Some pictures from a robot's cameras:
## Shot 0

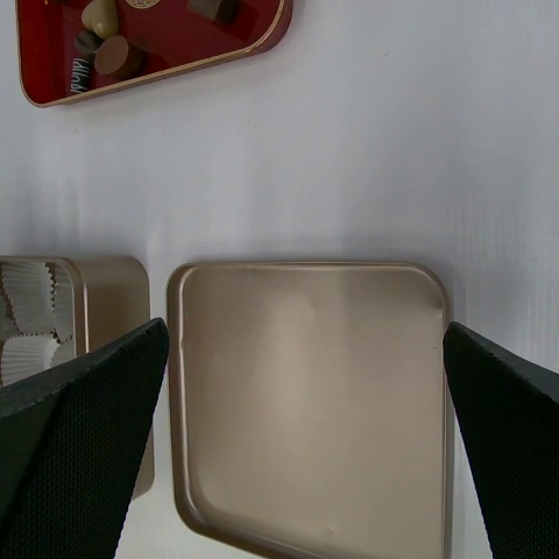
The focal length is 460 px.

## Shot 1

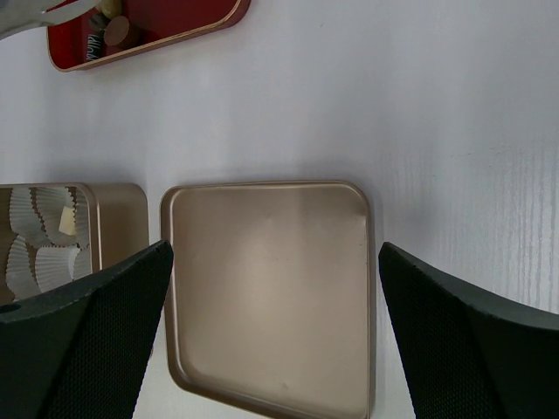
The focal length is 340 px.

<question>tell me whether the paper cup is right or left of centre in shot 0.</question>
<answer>left</answer>
